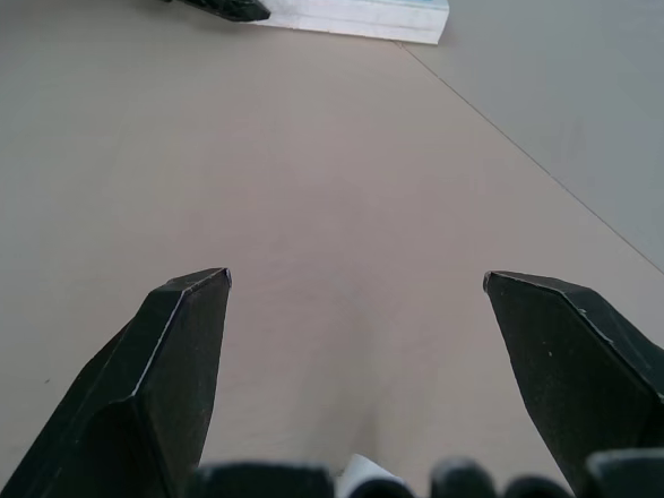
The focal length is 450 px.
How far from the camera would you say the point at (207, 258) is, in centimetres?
24.4 cm.
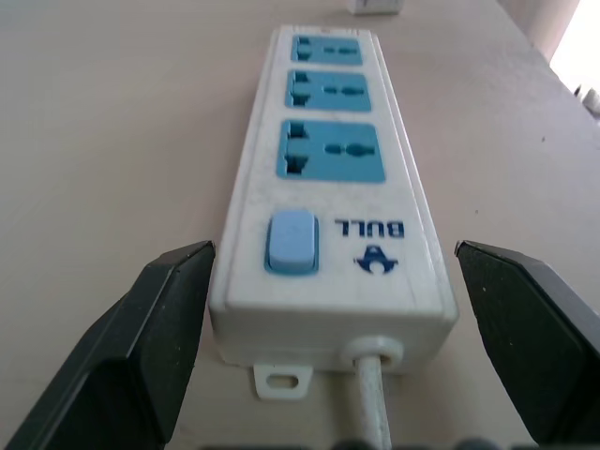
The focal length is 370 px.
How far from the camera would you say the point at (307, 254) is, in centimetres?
8.7 cm.
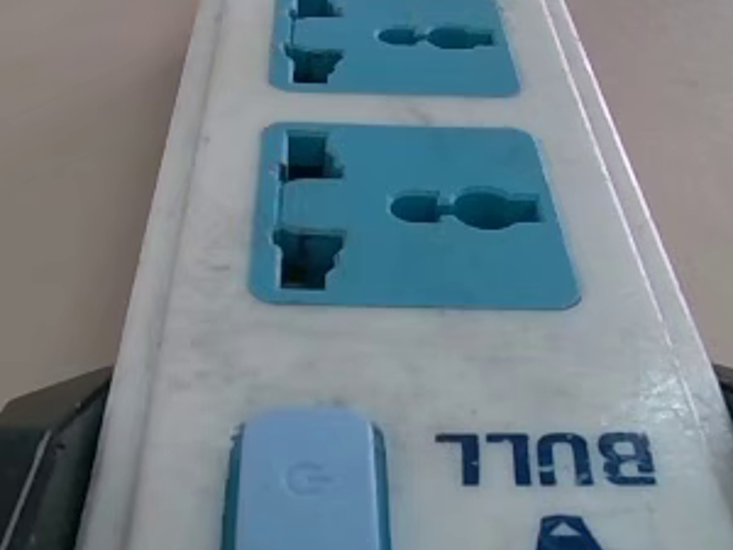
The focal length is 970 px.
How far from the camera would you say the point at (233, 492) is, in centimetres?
7.5 cm.
